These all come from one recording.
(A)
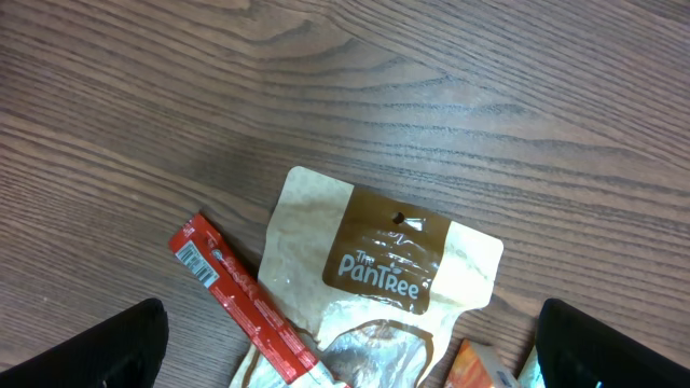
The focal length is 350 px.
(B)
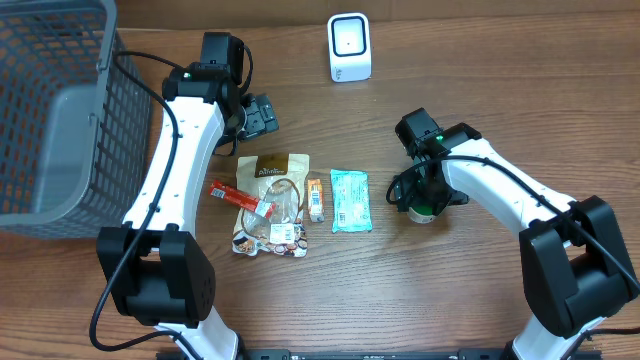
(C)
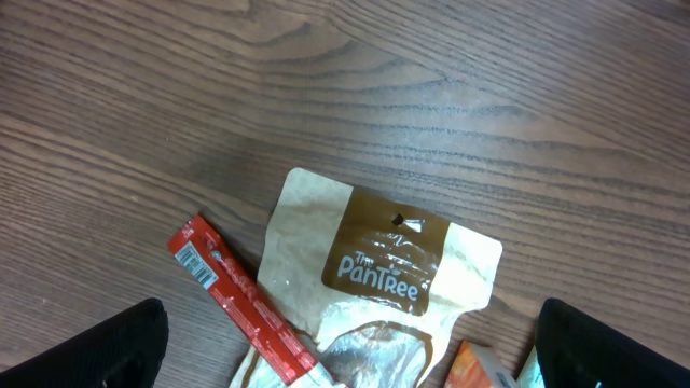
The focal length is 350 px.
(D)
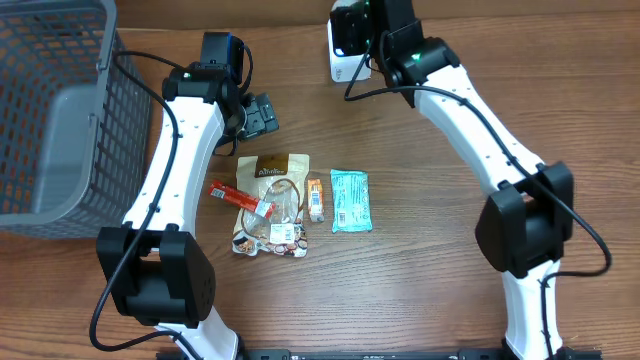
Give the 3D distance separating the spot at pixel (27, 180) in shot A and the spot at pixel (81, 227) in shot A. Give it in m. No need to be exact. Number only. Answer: 0.05
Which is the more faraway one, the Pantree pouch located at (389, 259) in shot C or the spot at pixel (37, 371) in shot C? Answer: Pantree pouch located at (389, 259) in shot C
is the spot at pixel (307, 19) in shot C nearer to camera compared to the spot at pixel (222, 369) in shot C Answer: yep
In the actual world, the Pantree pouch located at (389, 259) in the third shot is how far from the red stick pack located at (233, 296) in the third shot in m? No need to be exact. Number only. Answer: 0.10
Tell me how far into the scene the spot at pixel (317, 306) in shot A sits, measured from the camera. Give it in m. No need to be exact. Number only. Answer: 0.22
